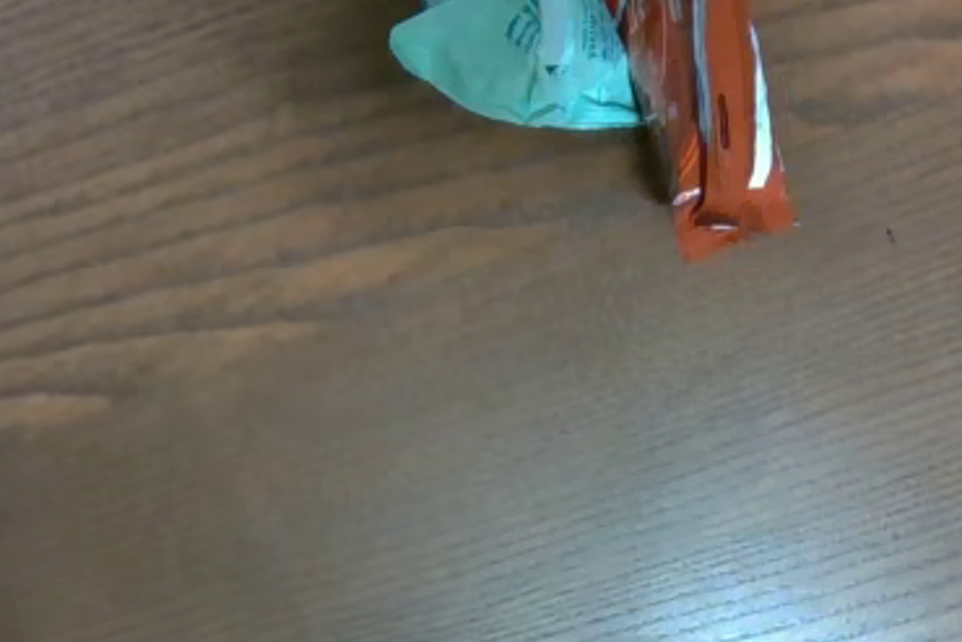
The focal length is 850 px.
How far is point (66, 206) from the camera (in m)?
0.274
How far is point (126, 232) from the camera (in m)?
0.274
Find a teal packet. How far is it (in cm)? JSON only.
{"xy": [510, 42], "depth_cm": 22.4}
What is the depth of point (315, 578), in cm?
27.8
